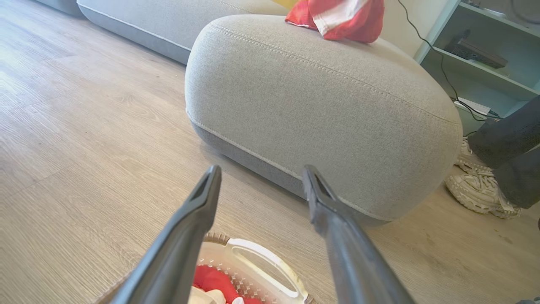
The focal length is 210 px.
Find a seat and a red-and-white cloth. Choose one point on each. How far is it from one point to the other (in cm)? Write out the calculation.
Seat: at (316, 105), depth ≈ 35.8 cm
Red-and-white cloth: at (341, 17), depth ≈ 38.5 cm
Difference across the image ≈ 18.2 cm
Depth difference = 38.5 − 35.8 = 2.7 cm
Straight-line distance = √(difference across the image² + depth difference²) = √(18.2² + 2.7²) = 18.4 cm
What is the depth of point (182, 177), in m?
0.501
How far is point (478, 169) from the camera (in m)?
0.879
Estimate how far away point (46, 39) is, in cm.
85.5
